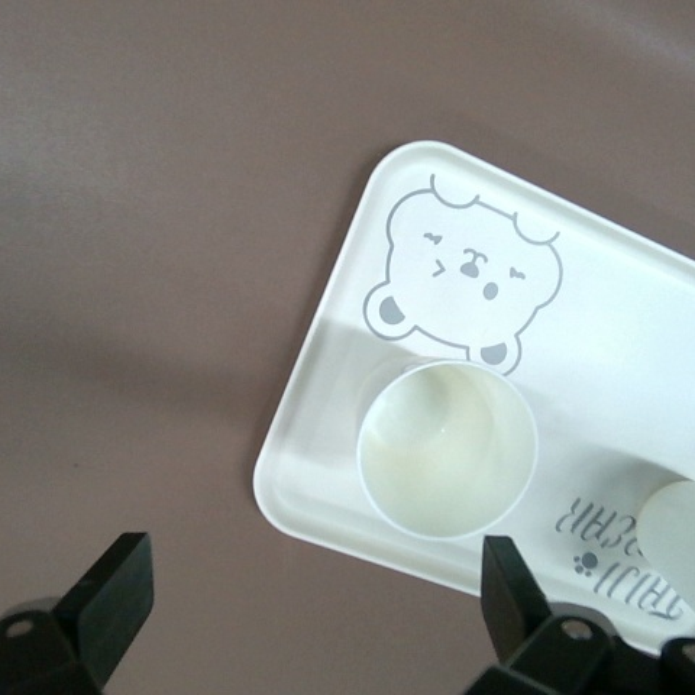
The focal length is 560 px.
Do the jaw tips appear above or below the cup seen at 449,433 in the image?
below
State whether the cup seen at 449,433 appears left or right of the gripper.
right
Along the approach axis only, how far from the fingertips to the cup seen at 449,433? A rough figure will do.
approximately 15 cm
